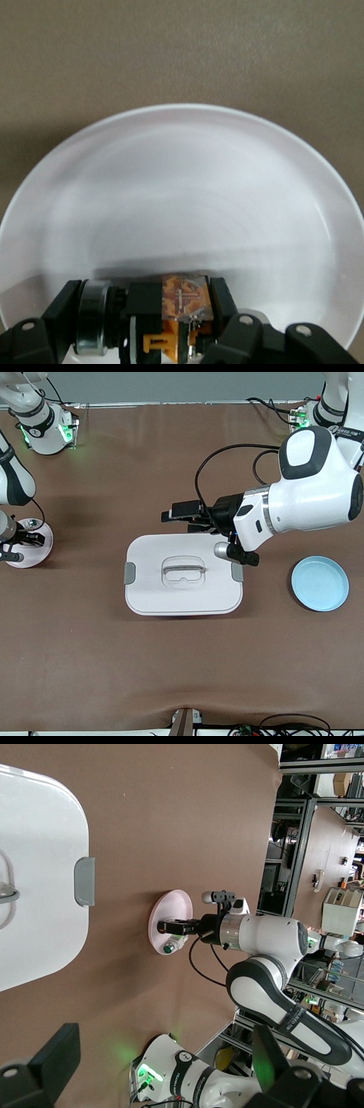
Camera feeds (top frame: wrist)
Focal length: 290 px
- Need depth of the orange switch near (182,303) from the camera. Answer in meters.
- Maybe 0.13 m.
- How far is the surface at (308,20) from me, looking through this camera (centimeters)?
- Roughly 13 cm from the viewpoint.
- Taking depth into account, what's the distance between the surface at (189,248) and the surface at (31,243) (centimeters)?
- Around 8 cm, point to point.
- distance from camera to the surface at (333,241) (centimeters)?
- Approximately 15 cm.
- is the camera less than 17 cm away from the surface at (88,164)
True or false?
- true
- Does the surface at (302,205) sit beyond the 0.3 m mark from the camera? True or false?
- false
